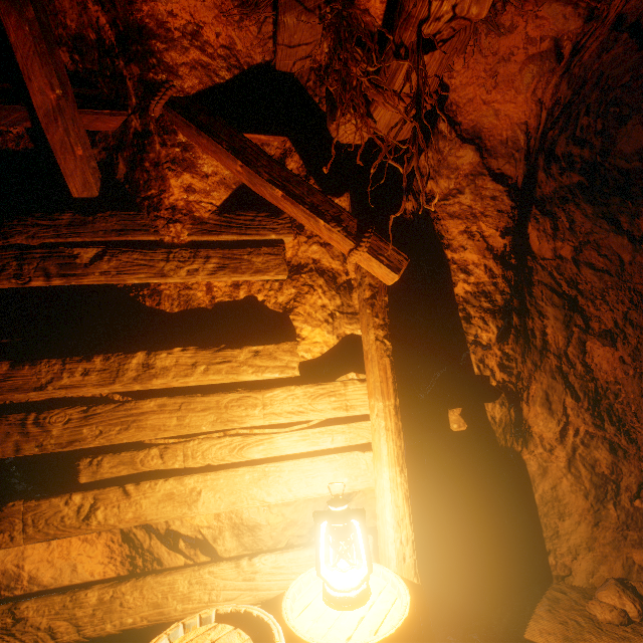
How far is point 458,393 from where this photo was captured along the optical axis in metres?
2.71

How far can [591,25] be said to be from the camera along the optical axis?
2.13 meters

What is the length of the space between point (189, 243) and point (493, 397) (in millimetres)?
2726

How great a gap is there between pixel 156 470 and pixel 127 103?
2.45 metres

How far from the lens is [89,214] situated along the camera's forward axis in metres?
2.16

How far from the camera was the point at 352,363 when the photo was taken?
2619mm

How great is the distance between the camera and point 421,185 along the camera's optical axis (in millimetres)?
1598

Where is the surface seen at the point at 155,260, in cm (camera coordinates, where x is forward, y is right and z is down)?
(218, -113, -41)

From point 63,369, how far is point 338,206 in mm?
1969

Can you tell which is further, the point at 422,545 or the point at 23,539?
the point at 422,545

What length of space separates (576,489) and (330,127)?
373 cm

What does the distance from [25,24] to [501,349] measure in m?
3.70

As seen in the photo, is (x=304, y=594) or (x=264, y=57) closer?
(x=304, y=594)

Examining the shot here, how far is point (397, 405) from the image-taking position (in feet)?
6.70

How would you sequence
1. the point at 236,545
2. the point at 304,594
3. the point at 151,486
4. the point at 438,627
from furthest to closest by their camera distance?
the point at 438,627 → the point at 236,545 → the point at 151,486 → the point at 304,594

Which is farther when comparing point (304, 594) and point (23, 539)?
point (23, 539)

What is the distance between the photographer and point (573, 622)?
2525mm

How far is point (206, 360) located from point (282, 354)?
0.50 meters

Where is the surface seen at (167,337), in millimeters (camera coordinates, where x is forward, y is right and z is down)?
(2254, -1081, 109)

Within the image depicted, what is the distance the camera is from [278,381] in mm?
2379

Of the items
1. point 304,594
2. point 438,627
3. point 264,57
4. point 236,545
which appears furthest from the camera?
point 438,627

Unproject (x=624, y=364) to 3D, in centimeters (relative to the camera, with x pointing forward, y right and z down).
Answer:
(310, 292, 41)

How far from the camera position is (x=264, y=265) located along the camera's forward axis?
2311 millimetres
